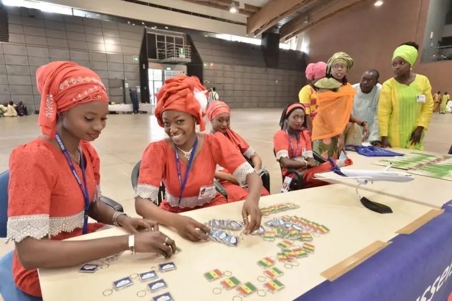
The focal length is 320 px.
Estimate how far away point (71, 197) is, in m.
1.159
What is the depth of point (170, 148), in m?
1.518
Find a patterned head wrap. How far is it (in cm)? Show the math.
Pixel: (65, 91)
Endpoints: (38, 119), (91, 70)
Span in the image = √((91 − 38)² + (119 − 70)²) = 72 px
True span ≈ 25.2 cm
Distance from the camera = focal length × true span / span in the image = 320 × 25.2 / 72 = 112.0 cm
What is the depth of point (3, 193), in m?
1.271
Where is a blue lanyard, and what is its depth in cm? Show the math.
Pixel: (78, 180)
Endpoints: (57, 132), (85, 233)
Span in the image = √((85 − 57)² + (233 − 132)²) = 105 px
True span ≈ 40.6 cm
Distance from the camera = focal length × true span / span in the image = 320 × 40.6 / 105 = 123.7 cm
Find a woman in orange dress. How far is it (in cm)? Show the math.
Pixel: (66, 183)
Endpoints: (40, 295), (66, 61)
Span in the image = √((66 − 40)² + (295 − 61)²) = 235 px
True span ≈ 81.4 cm
Distance from the camera = focal length × true span / span in the image = 320 × 81.4 / 235 = 110.8 cm
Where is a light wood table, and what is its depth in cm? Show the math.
Pixel: (248, 253)
Endpoints: (44, 292), (429, 210)
Span in the image = √((429 − 44)² + (292 − 210)²) = 394 px
True span ≈ 129.8 cm
Distance from the camera = focal length × true span / span in the image = 320 × 129.8 / 394 = 105.4 cm
